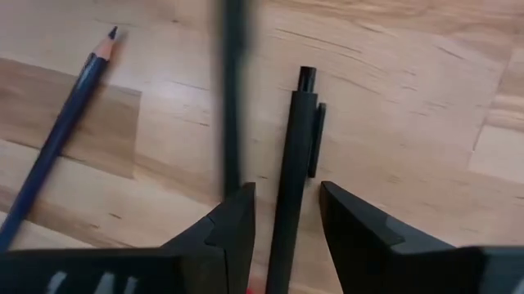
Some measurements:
(1) What left/right and up/down correction puts the dark blue pencil at <62, 135> dead ahead of the jaws? Roughly is fine.
Solution: left 12 cm; up 1 cm
(2) What left/right and up/down correction puts the blurred dark stick at <233, 98> dead ahead of the jaws? Roughly is fine.
Solution: left 2 cm; up 4 cm
(3) Are my fingertips within 3 cm of the black pen at <292, 155>? True or false?
Solution: true
(4) Depth estimate for the blurred dark stick at <233, 98>, please. Roughly is fine.
Solution: 11 cm
(5) Depth to the dark blue pencil at <62, 135>, please. Roughly is fine.
Solution: 13 cm
